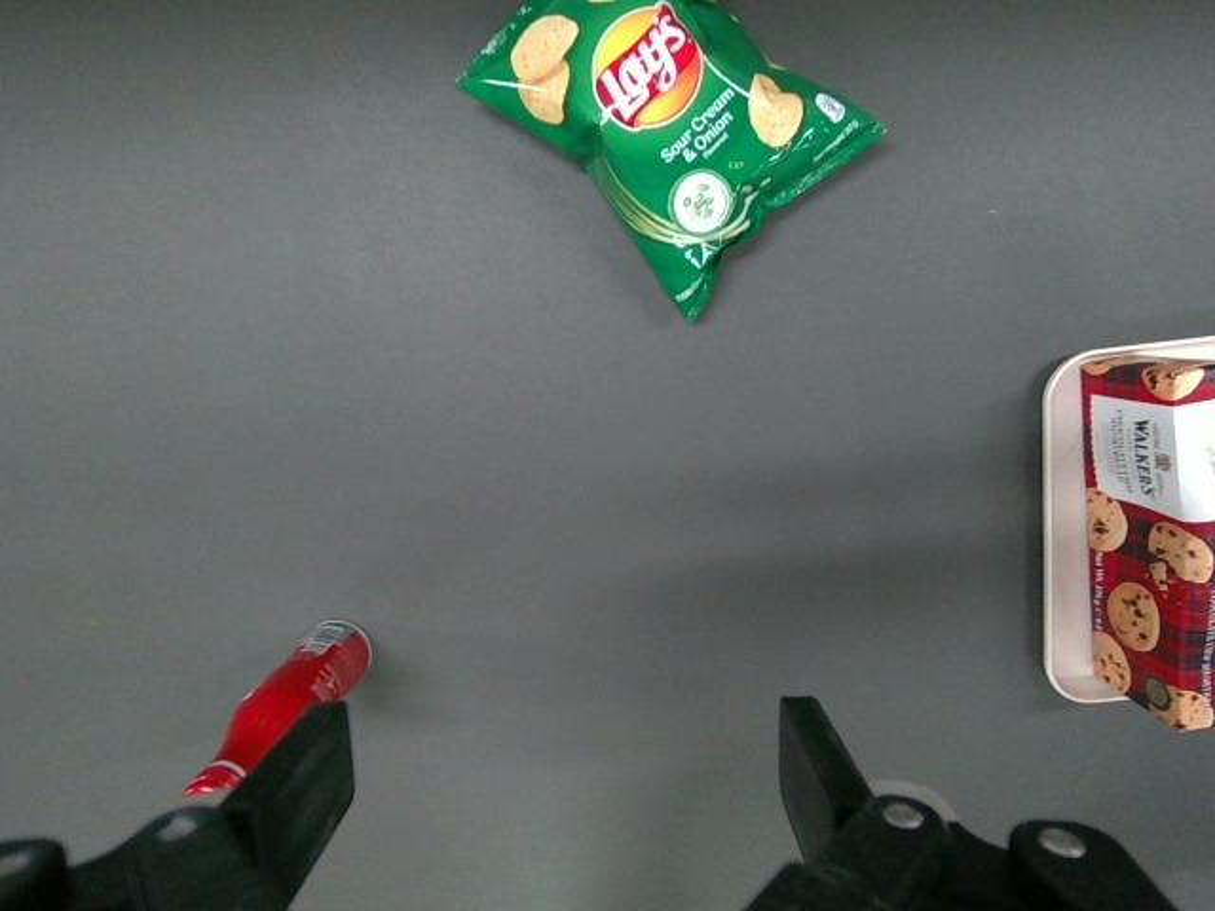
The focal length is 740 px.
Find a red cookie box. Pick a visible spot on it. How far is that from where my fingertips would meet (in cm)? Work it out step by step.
Where the fingertips would meet: at (558, 701), depth ~ 16.3 cm
Red cookie box: at (1149, 407), depth ~ 44.4 cm
Ahead = object depth - fingertip depth = 44.4 - 16.3 = 28.1 cm
Right of the fingertips ~ 33.8 cm
Down from the fingertips ~ -8.8 cm
Straight-line distance = sqrt(ahead**2 + right**2 + down**2) = sqrt(28.1**2 + 33.8**2 + (-8.8)**2) = 44.8 cm
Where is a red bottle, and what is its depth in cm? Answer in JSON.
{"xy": [327, 665], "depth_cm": 50.4}
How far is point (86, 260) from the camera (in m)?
0.51
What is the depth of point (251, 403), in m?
0.53
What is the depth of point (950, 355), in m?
0.51
